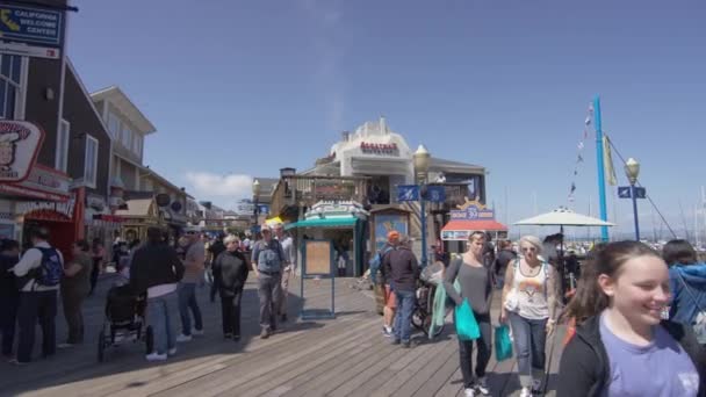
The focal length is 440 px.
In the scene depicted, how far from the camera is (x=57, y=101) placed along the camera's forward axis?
11.6m

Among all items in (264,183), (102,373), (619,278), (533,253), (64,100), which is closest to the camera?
(619,278)

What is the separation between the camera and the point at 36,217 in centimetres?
990

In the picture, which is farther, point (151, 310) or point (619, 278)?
point (151, 310)

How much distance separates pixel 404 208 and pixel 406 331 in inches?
445

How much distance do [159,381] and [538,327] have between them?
4.04 metres

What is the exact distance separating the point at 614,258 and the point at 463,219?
13.2 meters

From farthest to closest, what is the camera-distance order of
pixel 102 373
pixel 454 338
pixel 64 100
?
1. pixel 64 100
2. pixel 454 338
3. pixel 102 373

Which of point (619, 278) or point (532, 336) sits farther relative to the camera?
point (532, 336)

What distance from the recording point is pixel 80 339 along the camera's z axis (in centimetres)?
660

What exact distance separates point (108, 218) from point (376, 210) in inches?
389

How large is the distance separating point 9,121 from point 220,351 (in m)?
5.27

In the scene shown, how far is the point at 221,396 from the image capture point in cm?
436

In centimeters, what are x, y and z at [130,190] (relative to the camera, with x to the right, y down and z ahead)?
(-1168, -40, 2291)

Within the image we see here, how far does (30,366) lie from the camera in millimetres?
5383

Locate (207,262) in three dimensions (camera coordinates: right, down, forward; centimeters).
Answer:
(-526, 233, 1575)

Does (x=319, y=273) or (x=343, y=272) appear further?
(x=343, y=272)

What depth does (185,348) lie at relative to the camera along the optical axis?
630cm

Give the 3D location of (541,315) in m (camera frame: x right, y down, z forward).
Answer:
(1.74, 1.08, 4.02)

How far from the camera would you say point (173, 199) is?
3353cm

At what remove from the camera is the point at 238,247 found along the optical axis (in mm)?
7078

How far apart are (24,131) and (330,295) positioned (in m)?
7.92

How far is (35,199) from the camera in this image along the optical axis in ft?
30.4
